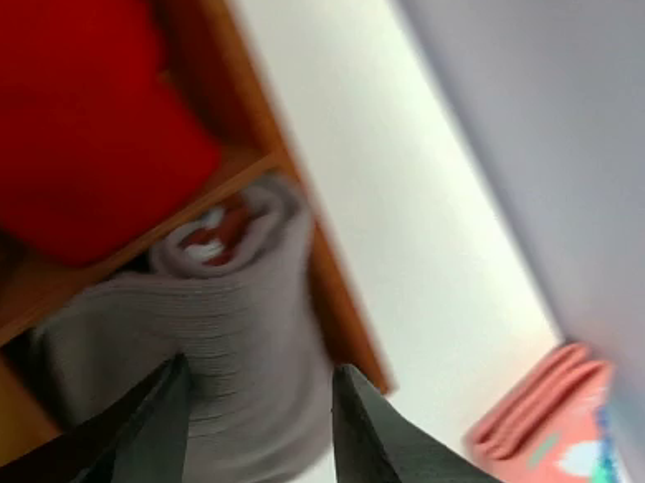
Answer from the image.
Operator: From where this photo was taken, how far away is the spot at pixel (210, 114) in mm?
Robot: 179 millimetres
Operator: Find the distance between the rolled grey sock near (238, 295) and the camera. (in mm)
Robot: 152 millimetres
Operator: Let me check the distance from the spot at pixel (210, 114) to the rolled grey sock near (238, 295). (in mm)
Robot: 55 millimetres
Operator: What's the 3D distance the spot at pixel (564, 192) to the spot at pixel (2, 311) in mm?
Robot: 210 millimetres
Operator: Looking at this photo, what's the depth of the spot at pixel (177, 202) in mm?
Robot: 158 millimetres
